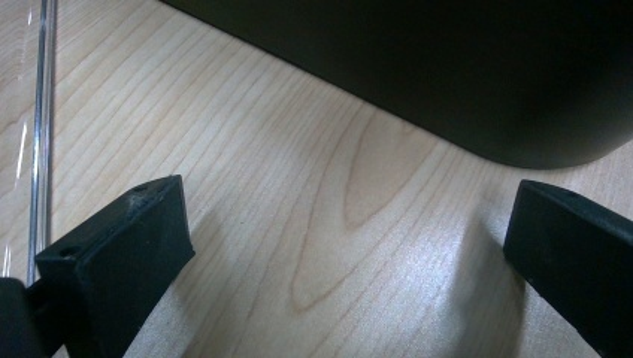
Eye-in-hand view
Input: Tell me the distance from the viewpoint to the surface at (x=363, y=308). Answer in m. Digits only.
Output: 0.088
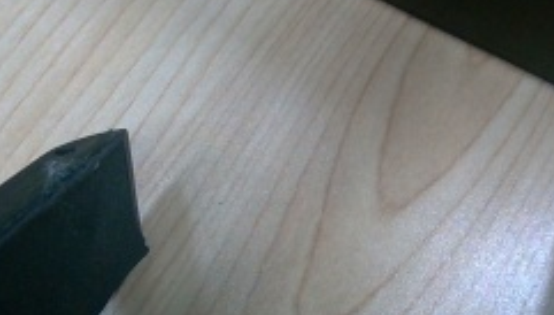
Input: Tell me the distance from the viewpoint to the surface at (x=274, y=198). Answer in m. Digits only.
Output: 0.100
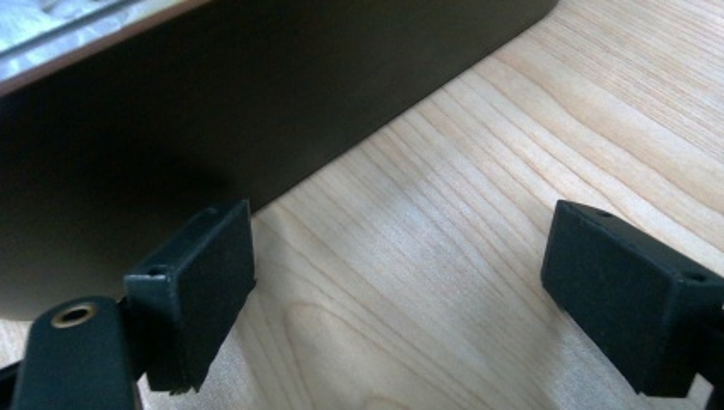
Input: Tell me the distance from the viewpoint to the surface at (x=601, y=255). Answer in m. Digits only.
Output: 0.072
